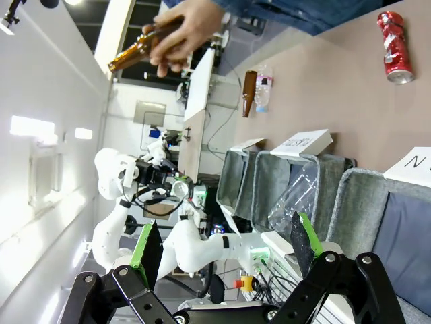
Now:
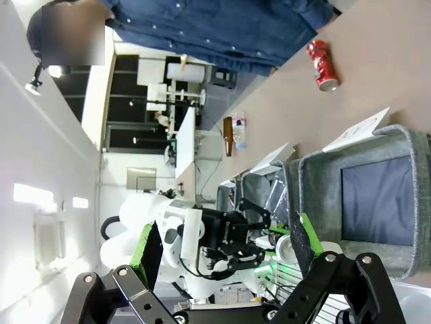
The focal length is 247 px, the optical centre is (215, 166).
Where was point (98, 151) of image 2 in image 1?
[109, 81]
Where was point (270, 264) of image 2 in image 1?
[268, 247]
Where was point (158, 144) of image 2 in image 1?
[171, 81]
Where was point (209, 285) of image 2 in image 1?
[200, 258]
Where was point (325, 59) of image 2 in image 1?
[401, 41]
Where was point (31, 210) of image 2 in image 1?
[28, 143]
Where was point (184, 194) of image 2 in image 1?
[189, 140]
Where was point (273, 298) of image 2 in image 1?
[265, 283]
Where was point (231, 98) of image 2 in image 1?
[255, 45]
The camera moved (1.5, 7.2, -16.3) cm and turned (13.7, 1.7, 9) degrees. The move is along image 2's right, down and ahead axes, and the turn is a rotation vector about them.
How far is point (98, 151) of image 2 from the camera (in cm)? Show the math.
Match in image 1: (109, 81)
Lens distortion: too large to triangulate
Estimated depth ≈ 547.2 cm
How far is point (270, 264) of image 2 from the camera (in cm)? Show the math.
Match in image 1: (268, 247)
Lens distortion: too large to triangulate
Estimated depth ≈ 101.9 cm
